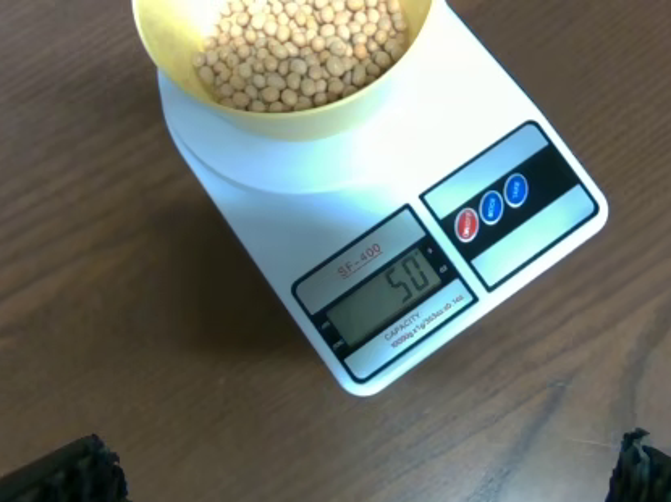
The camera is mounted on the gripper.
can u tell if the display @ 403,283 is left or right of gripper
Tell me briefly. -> Confirmed: right.
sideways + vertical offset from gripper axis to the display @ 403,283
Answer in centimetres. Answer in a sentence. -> It's 1.6 cm to the right and 3.0 cm down in the gripper's frame.
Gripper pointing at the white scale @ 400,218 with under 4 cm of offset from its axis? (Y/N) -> Y
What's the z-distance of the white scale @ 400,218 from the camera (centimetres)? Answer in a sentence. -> It's about 24.2 cm away.
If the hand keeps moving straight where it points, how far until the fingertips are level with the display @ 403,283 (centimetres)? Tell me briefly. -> 14.7 cm along the approach axis.
